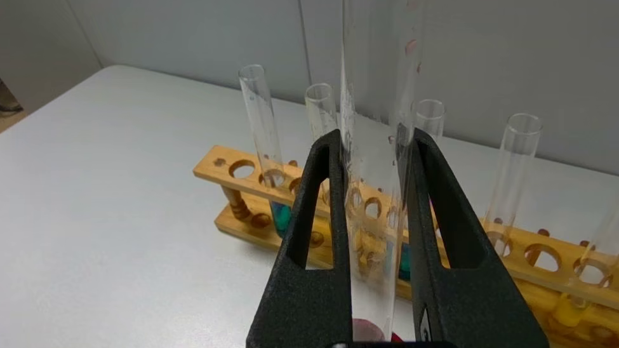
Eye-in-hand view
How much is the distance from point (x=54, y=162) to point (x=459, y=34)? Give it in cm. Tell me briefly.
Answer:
Best guess: 50.1 cm.
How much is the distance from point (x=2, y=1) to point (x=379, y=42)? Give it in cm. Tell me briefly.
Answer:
Best guess: 86.9 cm.
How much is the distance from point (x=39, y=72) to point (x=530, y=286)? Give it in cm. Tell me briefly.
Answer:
Best guess: 95.0 cm.
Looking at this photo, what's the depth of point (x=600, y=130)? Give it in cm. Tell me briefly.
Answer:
Roughly 38.9 cm.
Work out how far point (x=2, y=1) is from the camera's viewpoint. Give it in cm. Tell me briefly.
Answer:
74.5 cm from the camera.
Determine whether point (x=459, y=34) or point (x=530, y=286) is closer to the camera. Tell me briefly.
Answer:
Point (x=530, y=286) is closer.
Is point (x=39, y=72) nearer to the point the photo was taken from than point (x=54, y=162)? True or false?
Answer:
false
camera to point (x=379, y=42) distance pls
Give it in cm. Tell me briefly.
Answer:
Roughly 13.3 cm from the viewpoint.
